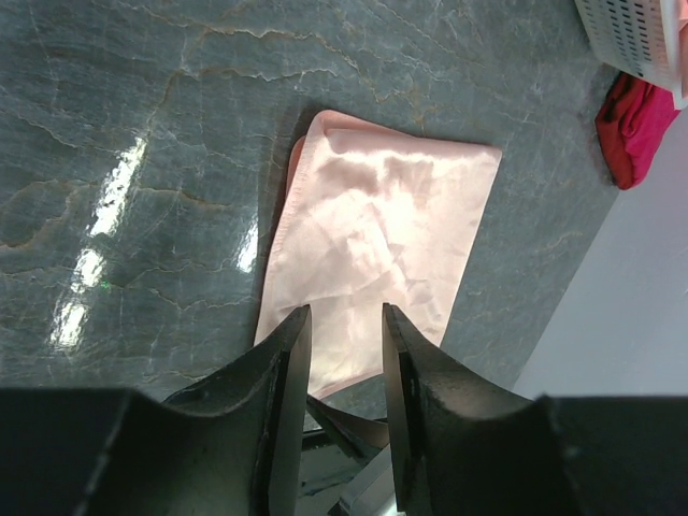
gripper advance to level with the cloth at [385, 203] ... 171 millimeters
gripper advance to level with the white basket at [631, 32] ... 316 millimeters
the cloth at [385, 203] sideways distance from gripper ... 30 millimeters to the right
